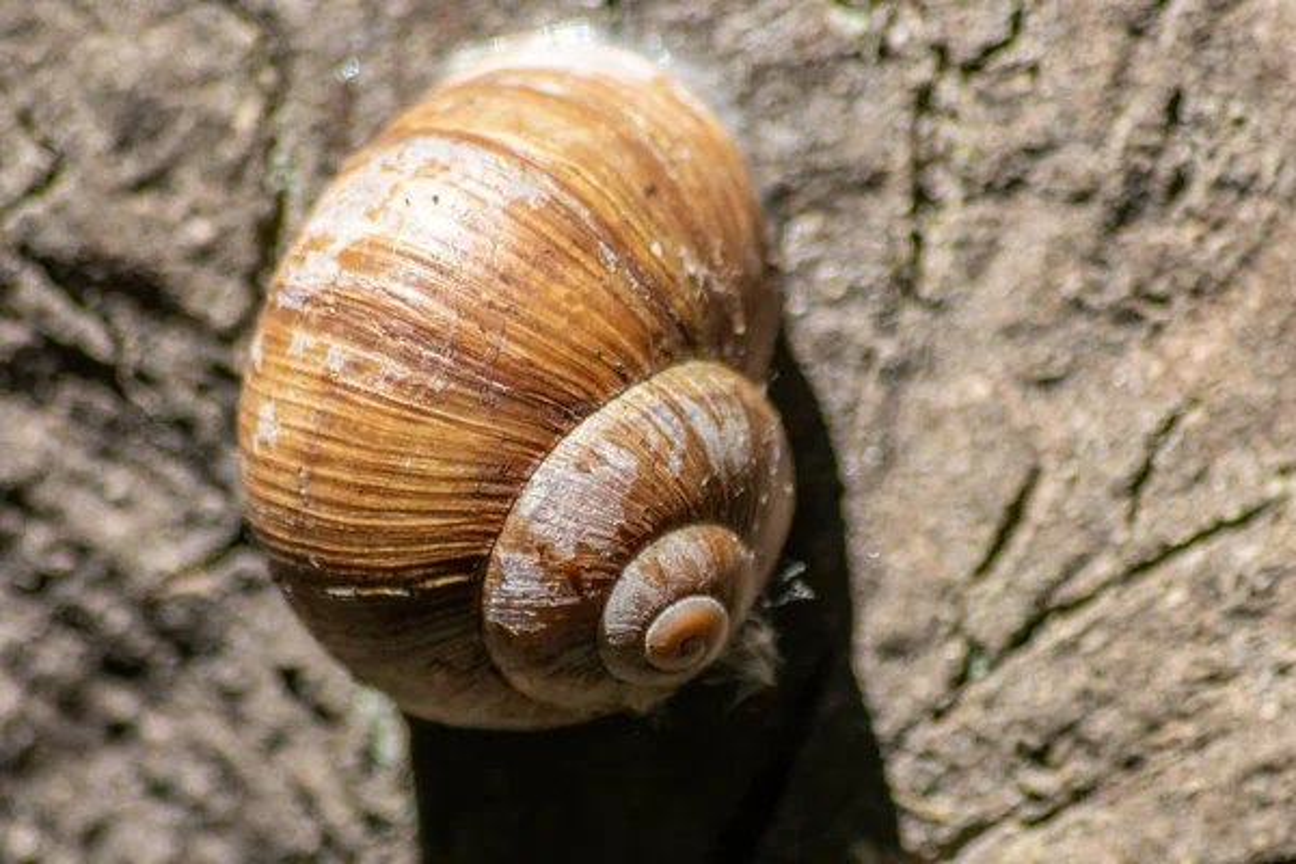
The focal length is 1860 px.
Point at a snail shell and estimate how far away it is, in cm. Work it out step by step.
Position in the image: (525, 398)
Edge pixels: (487, 722), (564, 48)
Apparent size = sqrt((564 - 487)^2 + (722 - 48)^2) = 678 px
Actual size ≈ 3.8 cm
Distance from the camera = focal length * actual size / apparent size = 1860 * 3.8 / 678 = 10.4 cm
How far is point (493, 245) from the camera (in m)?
0.103
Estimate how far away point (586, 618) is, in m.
0.103
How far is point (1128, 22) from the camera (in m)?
0.119
